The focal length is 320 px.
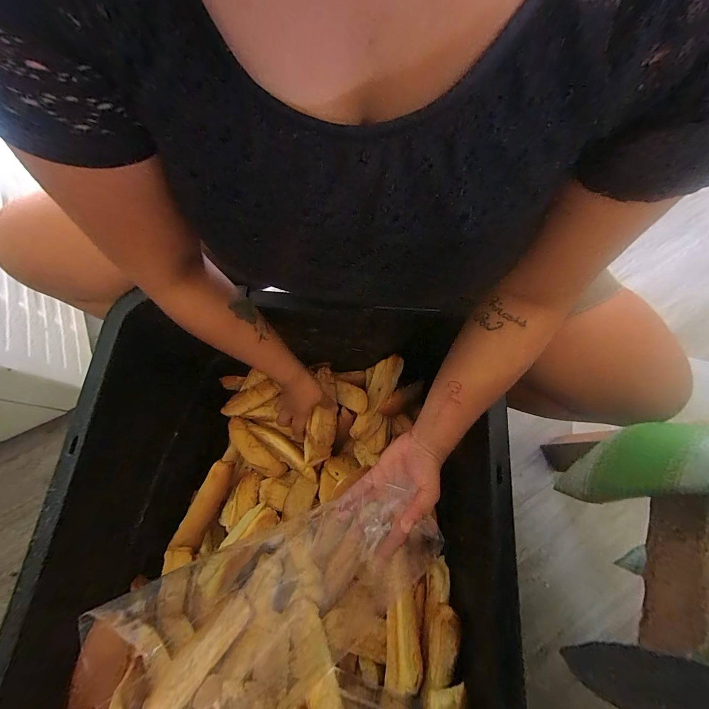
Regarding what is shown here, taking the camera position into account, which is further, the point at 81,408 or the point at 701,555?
the point at 81,408

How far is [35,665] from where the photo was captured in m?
0.320

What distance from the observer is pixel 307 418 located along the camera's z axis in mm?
499

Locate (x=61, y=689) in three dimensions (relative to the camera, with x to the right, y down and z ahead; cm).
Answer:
(-30.9, 35.3, 34.1)

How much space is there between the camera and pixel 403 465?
36.1cm

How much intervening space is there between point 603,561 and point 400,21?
0.839m

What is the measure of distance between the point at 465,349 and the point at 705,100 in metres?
0.223

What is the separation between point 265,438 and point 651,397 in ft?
1.730

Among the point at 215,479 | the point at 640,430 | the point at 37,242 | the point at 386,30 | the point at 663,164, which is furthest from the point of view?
the point at 215,479

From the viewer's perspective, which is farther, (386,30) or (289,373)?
(289,373)

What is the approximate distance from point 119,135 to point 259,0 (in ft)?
0.356

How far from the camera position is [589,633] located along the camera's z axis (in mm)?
558

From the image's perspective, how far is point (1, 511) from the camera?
68.9cm

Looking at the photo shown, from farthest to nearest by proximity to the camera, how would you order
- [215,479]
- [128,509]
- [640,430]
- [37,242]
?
1. [215,479]
2. [128,509]
3. [37,242]
4. [640,430]

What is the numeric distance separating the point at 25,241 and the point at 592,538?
0.987 m

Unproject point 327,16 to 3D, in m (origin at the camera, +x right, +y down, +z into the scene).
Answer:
(-0.011, -0.139, 0.133)

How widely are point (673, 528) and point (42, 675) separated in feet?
1.976

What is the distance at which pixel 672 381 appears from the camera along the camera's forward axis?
1.194 ft

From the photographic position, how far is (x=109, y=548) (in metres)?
0.406

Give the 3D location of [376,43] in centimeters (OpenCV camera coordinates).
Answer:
(0.9, -13.5, 14.0)

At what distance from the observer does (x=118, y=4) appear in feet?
0.407

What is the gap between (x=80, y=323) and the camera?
726 millimetres

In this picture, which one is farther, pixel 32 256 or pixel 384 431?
pixel 384 431
